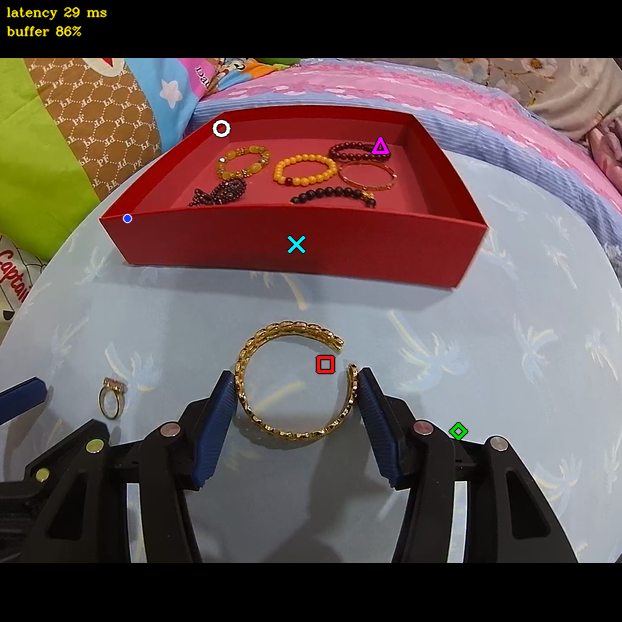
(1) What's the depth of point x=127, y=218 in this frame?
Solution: The distance from the camera to point x=127, y=218 is 135 millimetres.
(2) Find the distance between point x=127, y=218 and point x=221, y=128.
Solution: The actual distance between point x=127, y=218 and point x=221, y=128 is close to 223 millimetres.
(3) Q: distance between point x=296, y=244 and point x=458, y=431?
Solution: Going straight from point x=296, y=244 to point x=458, y=431 covers 128 millimetres.
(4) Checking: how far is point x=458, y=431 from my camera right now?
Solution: The depth at point x=458, y=431 is 109 millimetres.
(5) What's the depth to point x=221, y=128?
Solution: From where the picture was taken, point x=221, y=128 is about 274 millimetres away.
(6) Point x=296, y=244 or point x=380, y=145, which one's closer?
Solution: Between point x=380, y=145 and point x=296, y=244, the one more in the foreground is point x=296, y=244.
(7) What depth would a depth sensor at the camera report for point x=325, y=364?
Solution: Measured from the camera, point x=325, y=364 is 132 millimetres away.
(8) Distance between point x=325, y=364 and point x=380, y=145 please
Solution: The distance from point x=325, y=364 to point x=380, y=145 is 285 millimetres.
